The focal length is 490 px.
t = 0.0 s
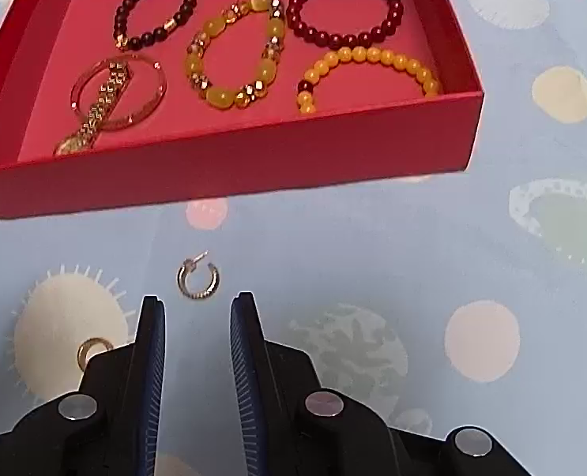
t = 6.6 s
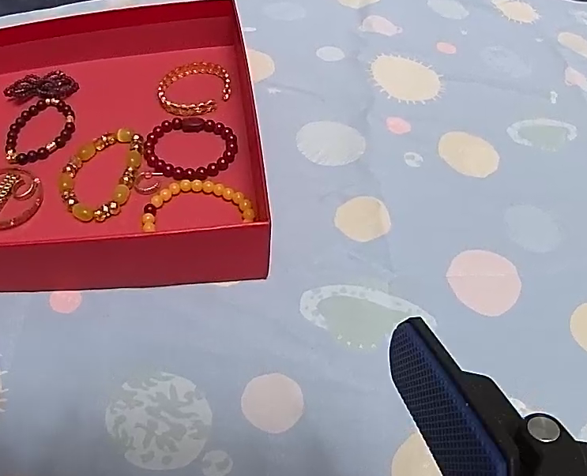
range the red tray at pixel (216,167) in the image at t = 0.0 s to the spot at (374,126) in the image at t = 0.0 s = 0.064 meters
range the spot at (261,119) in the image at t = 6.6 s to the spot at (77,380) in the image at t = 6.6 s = 0.220 meters
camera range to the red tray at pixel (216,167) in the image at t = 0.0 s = 0.190 meters
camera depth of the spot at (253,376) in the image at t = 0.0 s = 0.093 meters
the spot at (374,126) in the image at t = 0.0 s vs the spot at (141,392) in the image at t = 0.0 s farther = the spot at (374,126) in the image at t = 0.0 s
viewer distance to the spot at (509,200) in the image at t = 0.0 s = 0.191 meters
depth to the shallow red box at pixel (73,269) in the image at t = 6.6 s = 0.238 meters
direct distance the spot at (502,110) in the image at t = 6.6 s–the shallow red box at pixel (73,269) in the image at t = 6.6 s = 0.341 meters
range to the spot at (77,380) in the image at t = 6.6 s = 0.227 meters
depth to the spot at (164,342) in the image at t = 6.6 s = 0.245 meters
